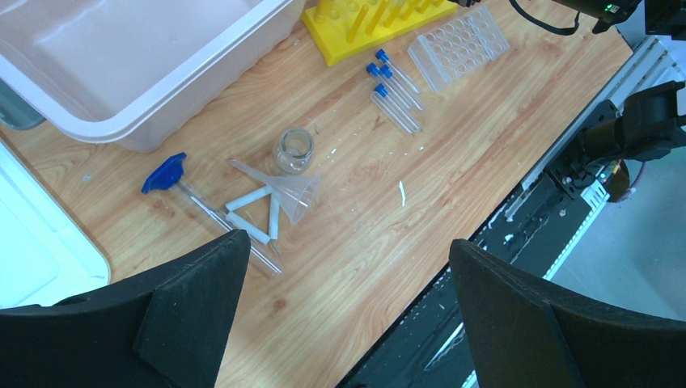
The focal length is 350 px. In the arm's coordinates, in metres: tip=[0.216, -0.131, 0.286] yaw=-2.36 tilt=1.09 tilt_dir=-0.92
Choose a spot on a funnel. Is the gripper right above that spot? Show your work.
Funnel: pixel (294, 189)
Going straight down, the gripper lands at: (288, 257)
Offset right in the picture ≈ 0.000 m
Offset up in the picture ≈ 0.078 m
Picture right, in the arm's axes = (cos(yaw), sin(yaw)) = (cos(-2.36), sin(-2.36)) = (-0.710, -0.704)
Picture up, in the arm's axes = (-sin(yaw), cos(yaw)) = (0.704, -0.710)
Move = offset right · picture right + offset up · picture up = 0.000 · (-0.710, -0.704) + 0.078 · (0.704, -0.710) = (0.055, -0.055) m
Target = tip + move = (0.216, -0.131) + (0.055, -0.055) = (0.271, -0.186) m
Length of the move = √(0.055² + (-0.055)²) = 0.078 m
Lined up (within 0.02 m)? 0.078 ≥ 0.02, so no
